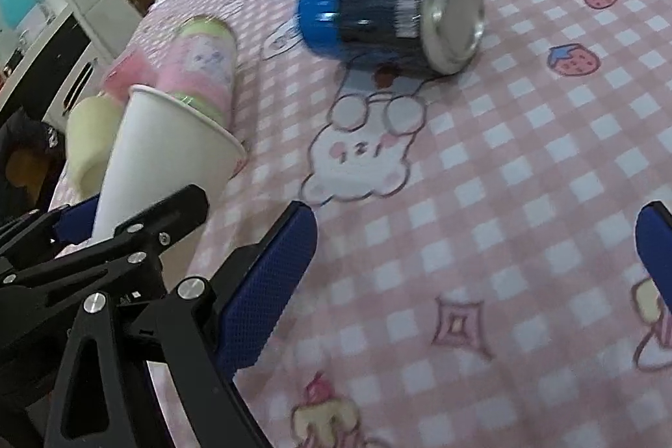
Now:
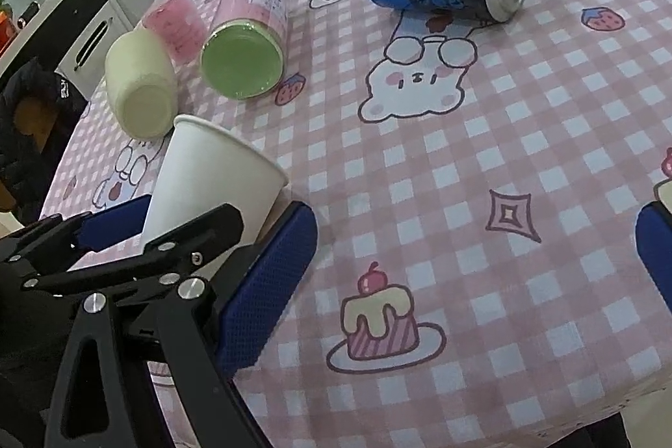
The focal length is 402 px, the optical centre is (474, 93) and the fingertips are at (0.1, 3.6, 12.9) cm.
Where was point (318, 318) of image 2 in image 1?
[272, 423]
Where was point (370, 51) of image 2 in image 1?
[313, 114]
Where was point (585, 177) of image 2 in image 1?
[548, 278]
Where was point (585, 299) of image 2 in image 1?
[544, 425]
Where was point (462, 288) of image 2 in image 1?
[408, 407]
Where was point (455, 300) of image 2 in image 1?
[401, 420]
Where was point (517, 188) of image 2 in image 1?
[468, 293]
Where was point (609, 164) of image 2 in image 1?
[578, 260]
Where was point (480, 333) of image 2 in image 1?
out of view
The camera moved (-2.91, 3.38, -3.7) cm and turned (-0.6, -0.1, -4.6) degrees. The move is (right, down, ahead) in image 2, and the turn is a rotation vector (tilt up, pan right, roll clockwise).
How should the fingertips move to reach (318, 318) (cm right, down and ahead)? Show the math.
In image 1: (272, 423)
Lens distortion: too large to triangulate
Depth ≈ 15.3 cm
Right of the camera ≈ -7.2 cm
Down from the camera ≈ 10.3 cm
From the fingertips = (right, down, depth) - fingertips = (-7.2, 10.3, 15.3) - (0.1, 3.6, 12.9) = (-7.3, 6.7, 2.4) cm
Between the fingers? no
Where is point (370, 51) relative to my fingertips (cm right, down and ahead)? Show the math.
In image 1: (313, 114)
Lens distortion: too large to triangulate
Depth ≈ 28.8 cm
Right of the camera ≈ -7.7 cm
Down from the camera ≈ -3.1 cm
From the fingertips = (right, down, depth) - fingertips = (-7.7, -3.1, 28.8) - (0.1, 3.6, 12.9) = (-7.8, -6.7, 15.9) cm
Between the fingers? no
